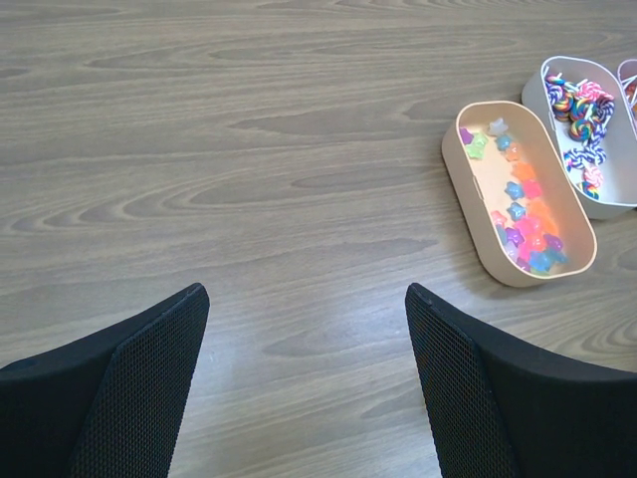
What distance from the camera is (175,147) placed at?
37.1 cm

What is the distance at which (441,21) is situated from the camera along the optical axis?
1.623 feet

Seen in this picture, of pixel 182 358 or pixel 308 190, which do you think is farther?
pixel 308 190

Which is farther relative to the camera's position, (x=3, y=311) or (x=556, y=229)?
(x=556, y=229)

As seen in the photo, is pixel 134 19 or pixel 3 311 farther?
pixel 134 19

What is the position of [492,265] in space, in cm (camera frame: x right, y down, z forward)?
(15.8, 2.0, 35.9)

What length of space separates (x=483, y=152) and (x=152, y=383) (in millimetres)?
406

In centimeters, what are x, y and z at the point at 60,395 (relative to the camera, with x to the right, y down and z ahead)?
(-4.6, 2.7, 6.7)

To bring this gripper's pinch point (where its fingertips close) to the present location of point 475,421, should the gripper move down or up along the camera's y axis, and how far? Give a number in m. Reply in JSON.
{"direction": "down", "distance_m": 0.020}

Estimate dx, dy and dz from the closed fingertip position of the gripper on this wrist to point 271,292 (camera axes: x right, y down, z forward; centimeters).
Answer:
(-3.7, 2.3, 18.8)

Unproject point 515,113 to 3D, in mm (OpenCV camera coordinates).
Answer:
(206, -139, 410)

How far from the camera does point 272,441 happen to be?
29.7 cm

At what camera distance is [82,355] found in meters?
0.082

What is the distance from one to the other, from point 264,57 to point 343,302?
0.282 meters

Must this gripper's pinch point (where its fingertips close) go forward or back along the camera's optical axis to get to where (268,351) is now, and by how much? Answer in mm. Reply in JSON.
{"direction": "forward", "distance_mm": 171}

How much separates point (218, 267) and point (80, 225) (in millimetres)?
123

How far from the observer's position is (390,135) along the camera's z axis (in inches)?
16.42

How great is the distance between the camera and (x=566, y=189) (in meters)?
0.381

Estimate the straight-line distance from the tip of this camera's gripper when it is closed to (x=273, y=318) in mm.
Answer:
189

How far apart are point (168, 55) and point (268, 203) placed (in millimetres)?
201

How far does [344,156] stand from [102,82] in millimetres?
253

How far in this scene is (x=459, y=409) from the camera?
3.68 inches

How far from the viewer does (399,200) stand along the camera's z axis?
39.1cm

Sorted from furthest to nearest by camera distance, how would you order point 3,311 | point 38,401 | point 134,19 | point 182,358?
point 134,19 → point 3,311 → point 182,358 → point 38,401

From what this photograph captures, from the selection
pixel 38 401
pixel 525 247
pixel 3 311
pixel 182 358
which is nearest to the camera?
pixel 38 401

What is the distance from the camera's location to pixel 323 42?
1.473ft
